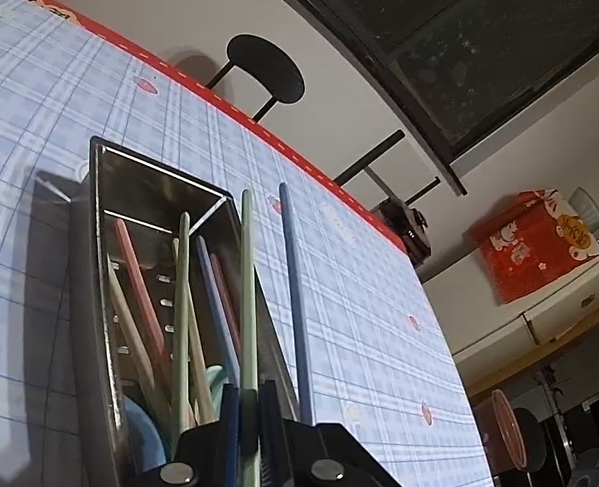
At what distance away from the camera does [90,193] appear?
0.149 meters

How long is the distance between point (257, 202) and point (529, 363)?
2.057 m

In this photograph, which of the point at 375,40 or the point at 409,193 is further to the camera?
the point at 409,193

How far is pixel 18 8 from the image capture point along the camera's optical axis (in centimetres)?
25.7

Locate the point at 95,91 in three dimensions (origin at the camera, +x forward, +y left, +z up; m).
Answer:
(0.271, 0.158, 0.128)

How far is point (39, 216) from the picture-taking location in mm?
166

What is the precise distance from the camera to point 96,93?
10.69 inches

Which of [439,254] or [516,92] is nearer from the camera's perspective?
[516,92]

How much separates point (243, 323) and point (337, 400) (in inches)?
6.39

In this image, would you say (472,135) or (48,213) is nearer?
(48,213)

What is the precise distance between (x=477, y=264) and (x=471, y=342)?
39.1cm

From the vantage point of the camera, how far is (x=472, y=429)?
1.615 ft

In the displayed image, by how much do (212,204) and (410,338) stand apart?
1.136 feet

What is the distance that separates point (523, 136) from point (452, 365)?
1479 millimetres

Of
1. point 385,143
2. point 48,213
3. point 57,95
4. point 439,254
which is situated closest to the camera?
point 48,213

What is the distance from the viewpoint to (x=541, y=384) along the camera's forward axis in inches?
113.97

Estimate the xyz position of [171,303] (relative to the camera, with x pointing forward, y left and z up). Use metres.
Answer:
(0.201, 0.068, -0.031)

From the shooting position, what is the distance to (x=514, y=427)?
38.30 inches

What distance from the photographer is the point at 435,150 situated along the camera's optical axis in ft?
5.138

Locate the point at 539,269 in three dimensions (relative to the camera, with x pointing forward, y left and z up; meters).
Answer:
(1.586, -1.121, -0.078)

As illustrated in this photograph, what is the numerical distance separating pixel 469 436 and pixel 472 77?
4.955 feet

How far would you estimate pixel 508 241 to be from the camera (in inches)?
68.98

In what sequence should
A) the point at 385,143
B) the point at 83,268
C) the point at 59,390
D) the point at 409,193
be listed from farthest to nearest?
the point at 409,193
the point at 385,143
the point at 83,268
the point at 59,390
